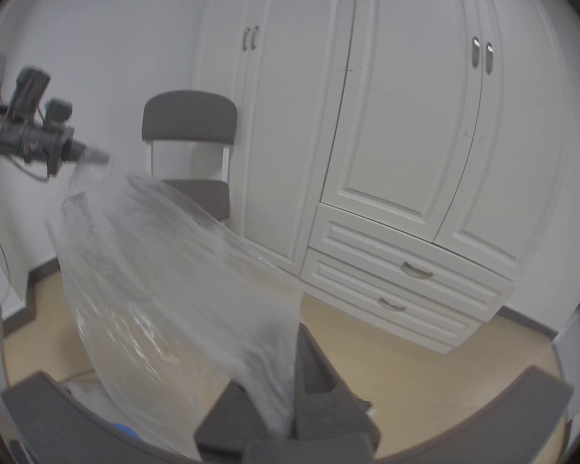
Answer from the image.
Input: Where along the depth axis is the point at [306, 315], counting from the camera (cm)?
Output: ~71.1 centimetres
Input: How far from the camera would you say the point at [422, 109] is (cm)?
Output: ~36.4 centimetres
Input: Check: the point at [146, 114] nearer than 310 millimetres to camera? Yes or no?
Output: no
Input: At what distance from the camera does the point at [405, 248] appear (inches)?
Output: ~20.3 inches
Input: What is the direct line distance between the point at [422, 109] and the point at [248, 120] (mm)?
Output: ~603 millimetres
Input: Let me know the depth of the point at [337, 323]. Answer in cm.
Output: ~69.7 centimetres
